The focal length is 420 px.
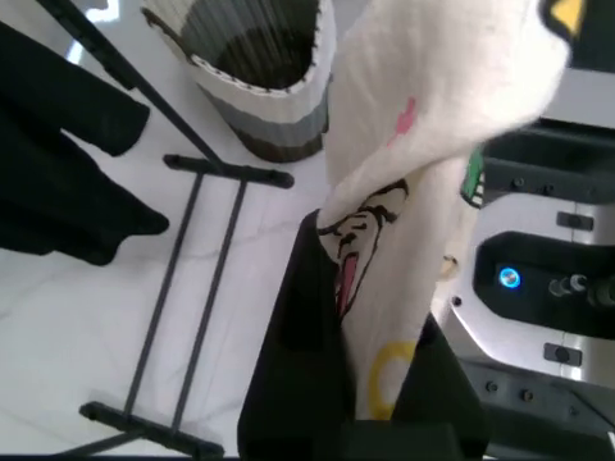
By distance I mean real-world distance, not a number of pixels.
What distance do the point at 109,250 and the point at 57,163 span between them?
0.940ft

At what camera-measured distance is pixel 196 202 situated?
121.3cm

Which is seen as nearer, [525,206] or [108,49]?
[525,206]

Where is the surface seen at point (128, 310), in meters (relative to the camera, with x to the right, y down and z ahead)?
(-0.504, 0.227, 1.169)

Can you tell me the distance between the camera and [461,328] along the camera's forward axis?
0.323 meters

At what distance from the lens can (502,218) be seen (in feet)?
1.119

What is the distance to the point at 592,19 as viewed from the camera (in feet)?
1.202

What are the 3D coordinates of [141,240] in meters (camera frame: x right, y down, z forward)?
(-0.487, 0.029, 1.221)

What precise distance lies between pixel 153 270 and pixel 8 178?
674mm

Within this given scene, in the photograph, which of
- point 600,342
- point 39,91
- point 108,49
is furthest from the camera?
point 108,49

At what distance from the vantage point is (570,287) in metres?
0.315

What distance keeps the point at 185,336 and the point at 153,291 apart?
0.166 meters

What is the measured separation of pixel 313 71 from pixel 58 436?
3.770ft

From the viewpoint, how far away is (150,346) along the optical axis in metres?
1.117

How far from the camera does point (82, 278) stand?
122.6 centimetres

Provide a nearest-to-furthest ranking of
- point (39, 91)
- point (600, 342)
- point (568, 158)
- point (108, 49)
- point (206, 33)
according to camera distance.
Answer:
1. point (600, 342)
2. point (568, 158)
3. point (39, 91)
4. point (108, 49)
5. point (206, 33)

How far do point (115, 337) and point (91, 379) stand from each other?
13.0 centimetres

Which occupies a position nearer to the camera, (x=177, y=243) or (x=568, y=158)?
(x=568, y=158)

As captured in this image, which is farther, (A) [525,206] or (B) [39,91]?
(B) [39,91]

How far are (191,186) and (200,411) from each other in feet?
2.042

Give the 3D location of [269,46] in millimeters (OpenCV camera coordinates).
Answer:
(-106, -521, 1178)

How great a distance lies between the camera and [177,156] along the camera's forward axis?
122.9 centimetres

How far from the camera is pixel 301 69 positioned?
1.200 m
